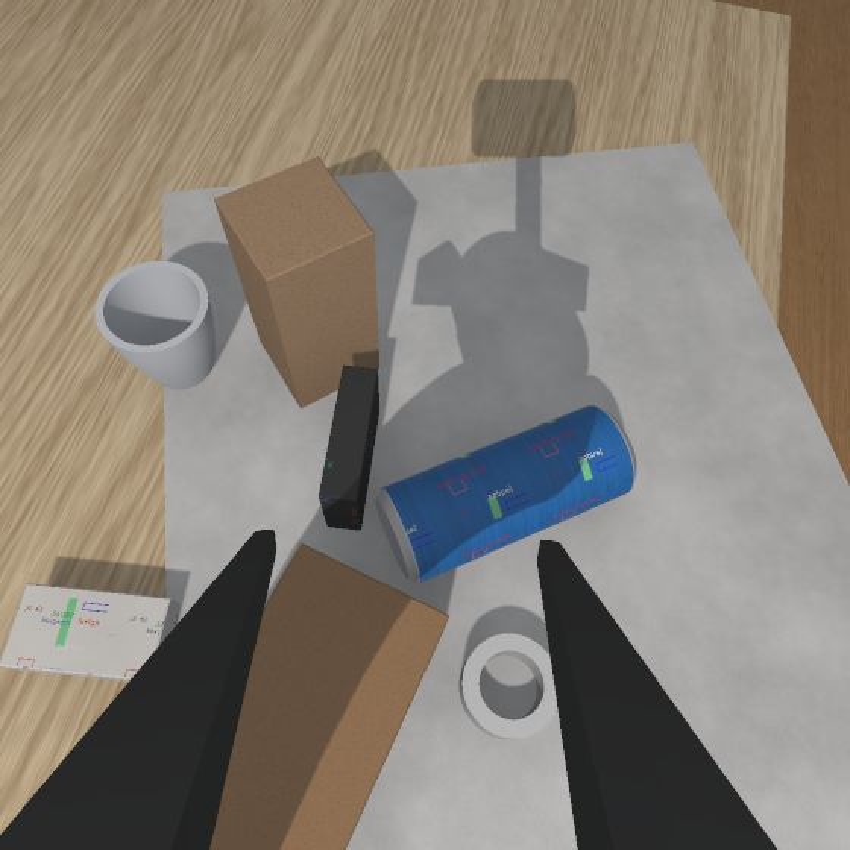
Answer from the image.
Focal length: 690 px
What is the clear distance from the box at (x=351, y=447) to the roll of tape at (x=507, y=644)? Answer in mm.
89
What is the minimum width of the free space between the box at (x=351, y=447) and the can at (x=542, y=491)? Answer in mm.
7
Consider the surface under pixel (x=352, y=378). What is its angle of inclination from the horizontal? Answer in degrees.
0
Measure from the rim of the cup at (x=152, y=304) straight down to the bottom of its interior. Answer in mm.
56
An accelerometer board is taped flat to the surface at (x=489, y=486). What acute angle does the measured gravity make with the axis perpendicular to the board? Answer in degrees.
3
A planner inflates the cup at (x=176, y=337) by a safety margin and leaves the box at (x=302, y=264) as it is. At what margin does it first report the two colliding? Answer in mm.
19
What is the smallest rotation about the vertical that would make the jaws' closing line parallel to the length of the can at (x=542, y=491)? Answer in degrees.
25
